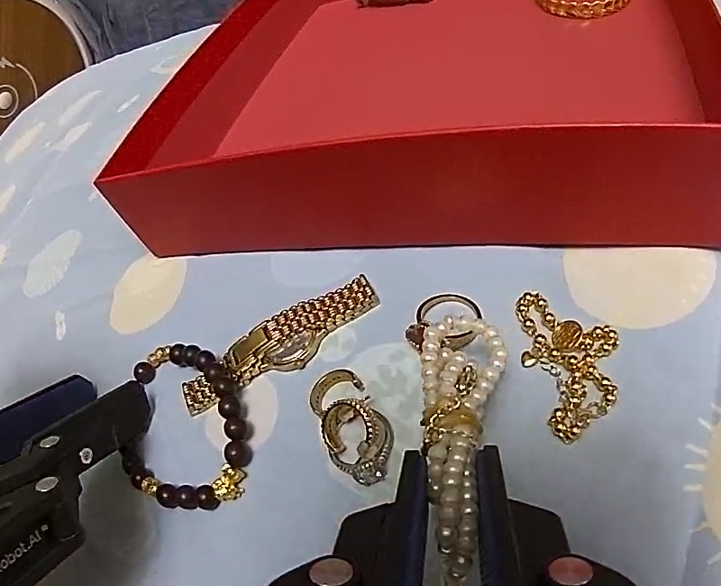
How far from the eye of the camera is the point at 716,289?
0.471 ft

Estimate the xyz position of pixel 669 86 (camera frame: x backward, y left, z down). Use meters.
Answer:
(-0.201, -0.129, -0.092)

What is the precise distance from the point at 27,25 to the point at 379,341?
1179 millimetres

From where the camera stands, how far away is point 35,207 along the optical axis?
344mm

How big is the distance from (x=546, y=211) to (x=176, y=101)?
186mm

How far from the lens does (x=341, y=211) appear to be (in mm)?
187

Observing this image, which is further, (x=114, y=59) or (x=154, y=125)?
(x=114, y=59)

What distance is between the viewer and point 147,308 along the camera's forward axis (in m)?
0.229

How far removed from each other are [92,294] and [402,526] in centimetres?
21.8

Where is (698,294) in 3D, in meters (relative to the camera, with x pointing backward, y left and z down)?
(-0.145, -0.101, -0.001)

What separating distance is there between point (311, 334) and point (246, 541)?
0.233ft

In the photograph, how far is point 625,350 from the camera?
14.4 centimetres

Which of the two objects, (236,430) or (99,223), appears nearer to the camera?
(236,430)

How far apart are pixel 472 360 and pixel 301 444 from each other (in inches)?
2.28

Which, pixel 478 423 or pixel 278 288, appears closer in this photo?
pixel 478 423

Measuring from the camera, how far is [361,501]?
0.147 m

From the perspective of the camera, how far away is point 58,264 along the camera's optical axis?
28.3cm

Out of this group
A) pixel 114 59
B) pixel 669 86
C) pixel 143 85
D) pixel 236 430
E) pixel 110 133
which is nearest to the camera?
pixel 236 430

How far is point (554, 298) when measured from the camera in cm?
16.2

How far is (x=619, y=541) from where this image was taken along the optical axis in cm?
11.5

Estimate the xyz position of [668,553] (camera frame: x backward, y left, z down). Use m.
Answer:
(-0.108, -0.073, 0.063)

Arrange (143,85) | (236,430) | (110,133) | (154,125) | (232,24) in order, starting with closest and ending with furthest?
1. (236,430)
2. (154,125)
3. (232,24)
4. (110,133)
5. (143,85)

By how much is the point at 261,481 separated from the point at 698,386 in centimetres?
13.1
